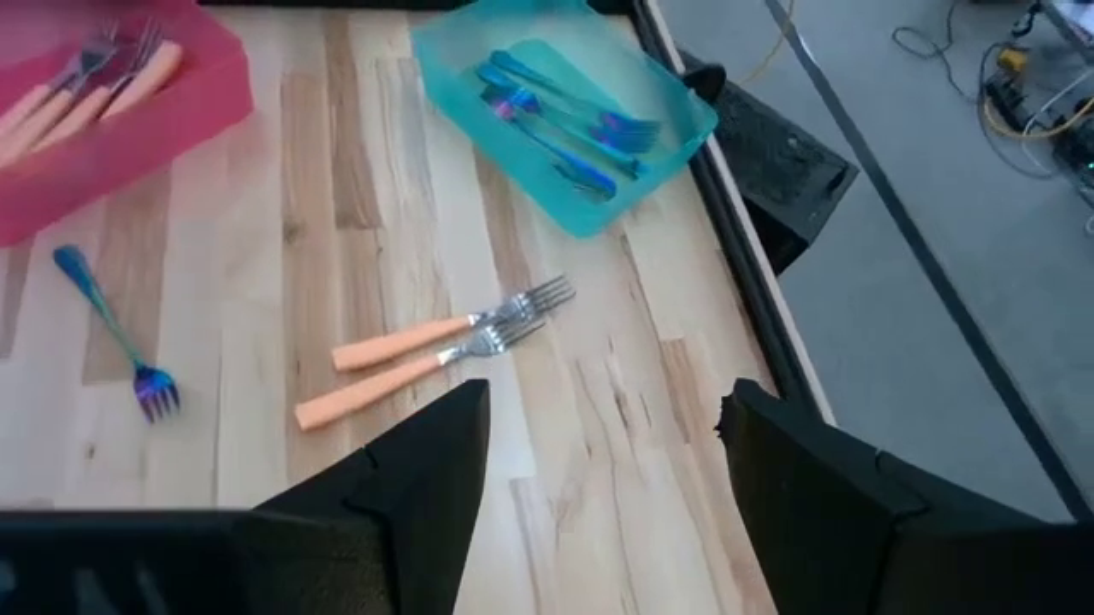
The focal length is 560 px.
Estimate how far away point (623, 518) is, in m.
0.420
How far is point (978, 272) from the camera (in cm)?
192.6
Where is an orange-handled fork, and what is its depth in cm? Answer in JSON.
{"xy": [530, 304], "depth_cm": 48.5}
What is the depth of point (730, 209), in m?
0.566
